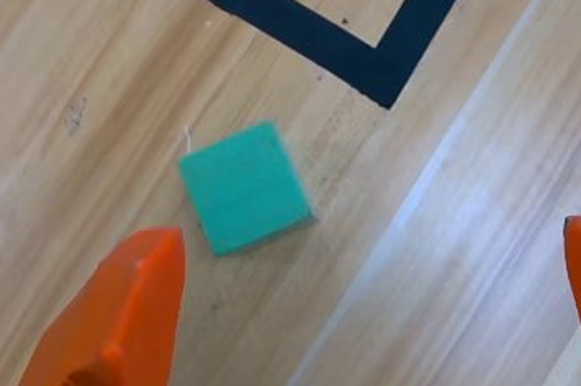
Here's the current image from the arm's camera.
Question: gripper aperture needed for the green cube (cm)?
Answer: 4.0 centimeters

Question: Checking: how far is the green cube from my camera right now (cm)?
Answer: 24.4 centimeters

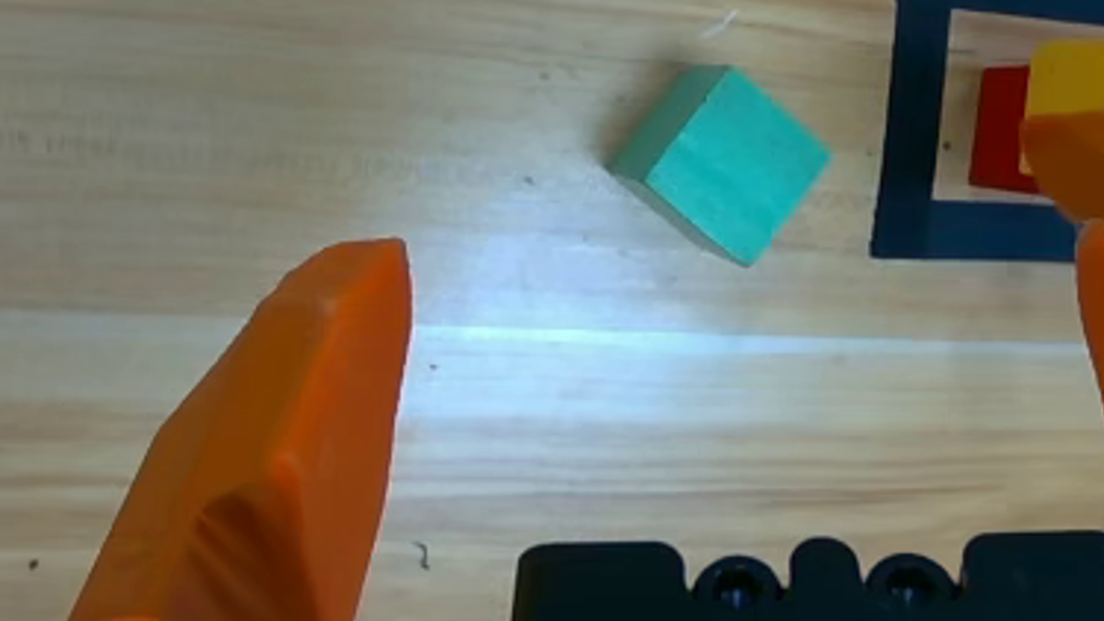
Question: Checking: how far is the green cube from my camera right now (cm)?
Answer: 31.5 centimeters

